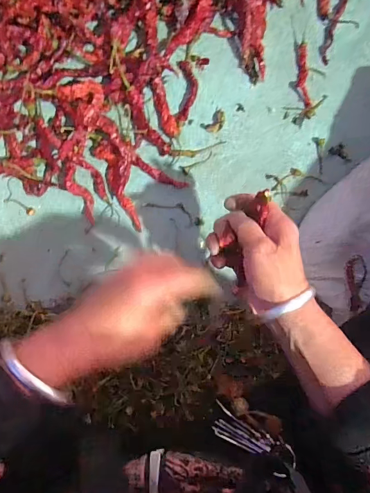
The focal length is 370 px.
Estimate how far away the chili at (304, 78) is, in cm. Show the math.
Endpoints: (300, 43), (305, 108)
Physical span ≈ 8.4 cm
Span in the image = √((305 − 300)² + (108 − 43)²) = 65 px
Depth = focal length × physical span ÷ span in the image = 370 × 8.4 ÷ 65 = 47.8 cm
